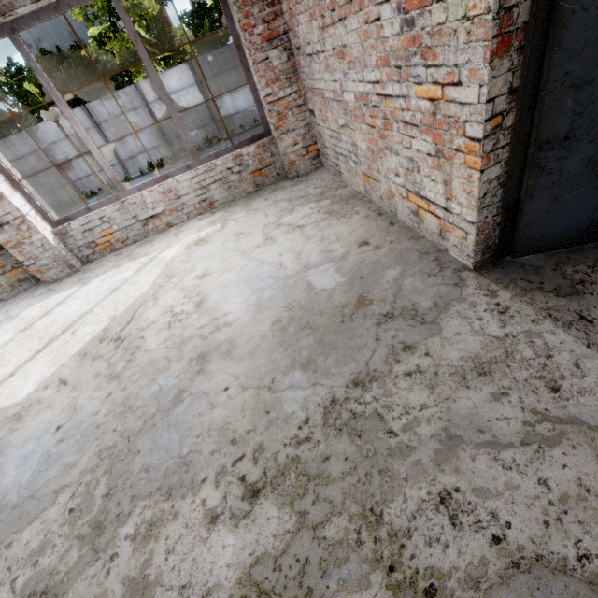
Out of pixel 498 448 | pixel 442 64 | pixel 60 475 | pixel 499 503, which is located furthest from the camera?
pixel 60 475

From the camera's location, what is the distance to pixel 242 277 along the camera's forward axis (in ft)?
10.9

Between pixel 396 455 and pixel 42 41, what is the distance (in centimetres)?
8980

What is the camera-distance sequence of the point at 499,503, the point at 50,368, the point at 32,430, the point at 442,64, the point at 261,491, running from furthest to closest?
the point at 50,368, the point at 32,430, the point at 442,64, the point at 261,491, the point at 499,503

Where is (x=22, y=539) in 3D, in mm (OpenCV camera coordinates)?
(-1728, 1506, 1871)

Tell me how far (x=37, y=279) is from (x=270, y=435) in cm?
556

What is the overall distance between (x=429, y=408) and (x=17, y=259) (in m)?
6.36

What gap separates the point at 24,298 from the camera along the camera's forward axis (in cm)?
494

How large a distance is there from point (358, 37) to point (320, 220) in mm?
1744

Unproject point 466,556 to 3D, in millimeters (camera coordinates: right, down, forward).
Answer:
(687, 1055, 1226)

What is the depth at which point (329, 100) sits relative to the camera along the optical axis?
12.1 ft

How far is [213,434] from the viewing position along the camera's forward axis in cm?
200

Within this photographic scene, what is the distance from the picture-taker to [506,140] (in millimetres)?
1802

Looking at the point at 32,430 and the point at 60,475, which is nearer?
the point at 60,475

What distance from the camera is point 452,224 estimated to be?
2.37 metres

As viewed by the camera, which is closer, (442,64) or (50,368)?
(442,64)

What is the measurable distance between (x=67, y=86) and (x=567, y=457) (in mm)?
23604

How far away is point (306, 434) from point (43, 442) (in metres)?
2.24

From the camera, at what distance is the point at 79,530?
1804mm

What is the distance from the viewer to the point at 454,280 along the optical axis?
234cm

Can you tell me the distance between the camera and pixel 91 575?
160 centimetres

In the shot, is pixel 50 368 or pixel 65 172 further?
pixel 65 172

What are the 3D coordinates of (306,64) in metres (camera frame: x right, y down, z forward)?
(0.10, -3.04, 3.89)
